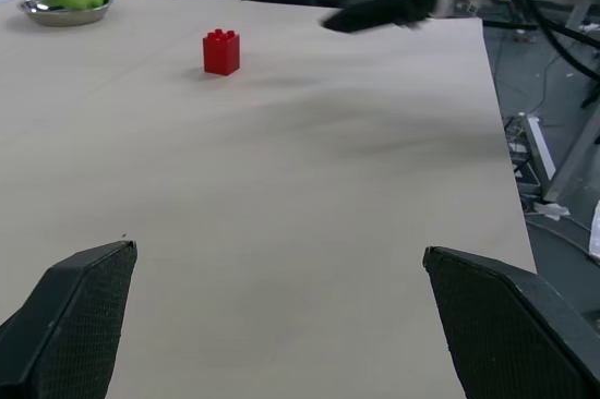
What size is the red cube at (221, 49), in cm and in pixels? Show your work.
True size: about 4.8 cm
Opposite edges: (221, 29), (221, 74)
Apparent size = 74 - 29 = 45 px
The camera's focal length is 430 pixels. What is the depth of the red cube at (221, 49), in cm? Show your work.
Depth = focal length * true size / apparent size = 430 * 4.8 / 45 = 45.9 cm
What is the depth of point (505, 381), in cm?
7.1
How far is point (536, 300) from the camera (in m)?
0.068
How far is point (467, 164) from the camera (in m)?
0.344
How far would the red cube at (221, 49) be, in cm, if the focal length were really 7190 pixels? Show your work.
Depth = focal length * true size / apparent size = 7190 * 4.8 / 45 = 766.9 cm
